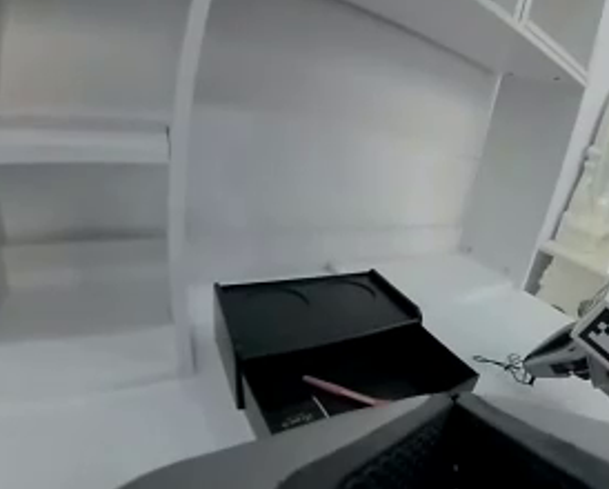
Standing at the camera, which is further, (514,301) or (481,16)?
(514,301)

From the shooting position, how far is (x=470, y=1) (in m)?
0.342

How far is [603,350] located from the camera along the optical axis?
0.255 metres

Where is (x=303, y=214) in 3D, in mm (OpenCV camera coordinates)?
(-3, -56, 660)

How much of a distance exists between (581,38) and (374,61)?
44.8 centimetres

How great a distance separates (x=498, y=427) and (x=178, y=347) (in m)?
0.388

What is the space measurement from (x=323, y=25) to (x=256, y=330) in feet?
1.579

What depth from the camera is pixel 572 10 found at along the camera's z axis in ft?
1.519

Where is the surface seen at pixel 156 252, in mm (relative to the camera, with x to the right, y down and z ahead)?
(-241, 13, 578)

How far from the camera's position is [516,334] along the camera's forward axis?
1.650 feet

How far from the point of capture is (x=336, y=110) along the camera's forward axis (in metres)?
0.599

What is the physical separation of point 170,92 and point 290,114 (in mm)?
193

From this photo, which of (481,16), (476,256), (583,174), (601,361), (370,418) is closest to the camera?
(370,418)

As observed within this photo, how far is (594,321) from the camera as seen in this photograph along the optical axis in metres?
0.260

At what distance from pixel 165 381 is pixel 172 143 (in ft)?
0.858

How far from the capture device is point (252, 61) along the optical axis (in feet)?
1.706

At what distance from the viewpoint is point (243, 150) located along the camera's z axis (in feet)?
1.895

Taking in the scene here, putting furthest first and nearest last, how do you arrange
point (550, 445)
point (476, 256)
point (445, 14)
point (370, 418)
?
point (476, 256), point (445, 14), point (370, 418), point (550, 445)

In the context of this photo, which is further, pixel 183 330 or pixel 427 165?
pixel 427 165

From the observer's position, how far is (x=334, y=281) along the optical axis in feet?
1.697

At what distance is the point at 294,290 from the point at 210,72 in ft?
1.139

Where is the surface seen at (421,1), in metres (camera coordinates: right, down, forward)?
(0.139, -0.359, 0.406)

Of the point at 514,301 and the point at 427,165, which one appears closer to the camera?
the point at 514,301
